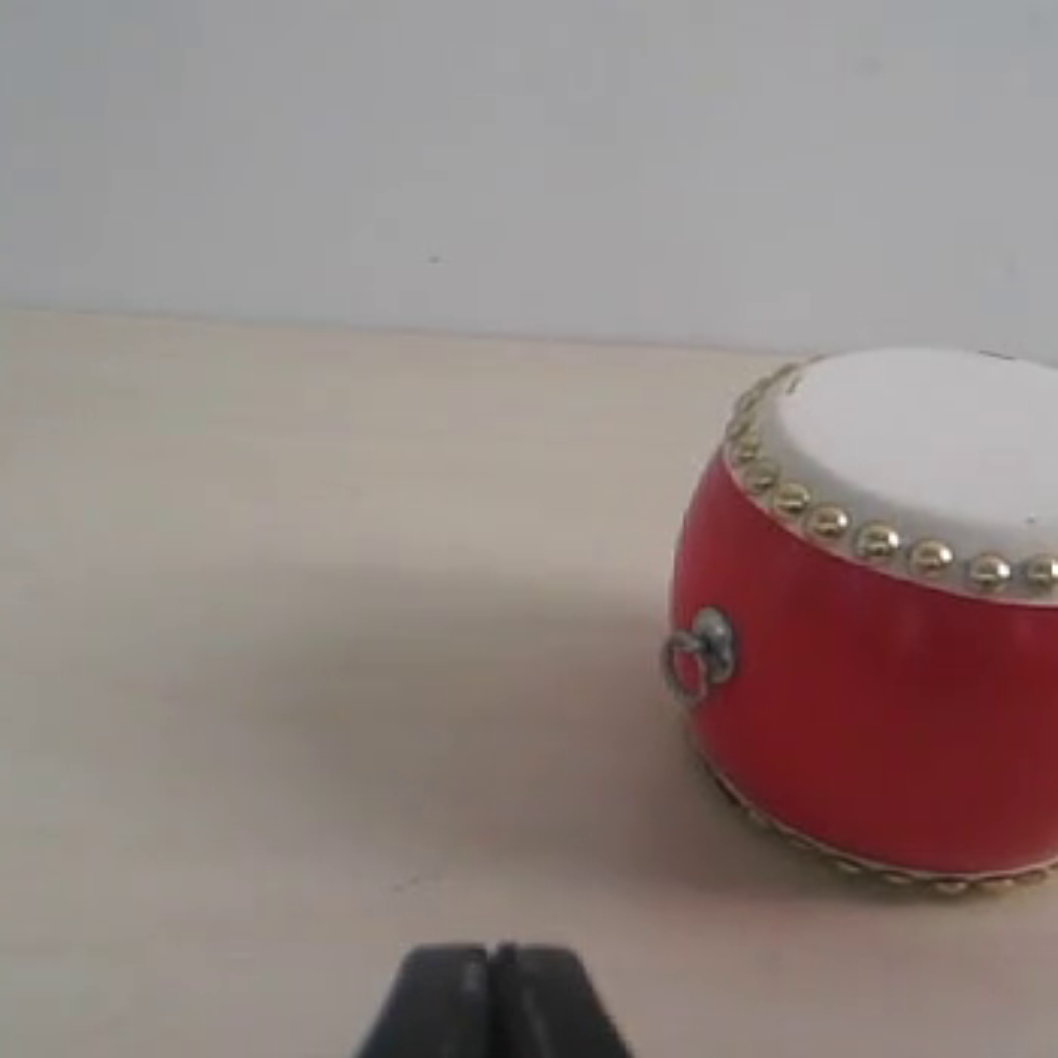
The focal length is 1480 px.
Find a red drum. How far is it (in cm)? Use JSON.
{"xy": [950, 587], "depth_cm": 33.3}
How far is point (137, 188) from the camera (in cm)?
65.5
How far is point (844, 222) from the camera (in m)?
0.661
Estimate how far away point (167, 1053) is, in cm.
33.8
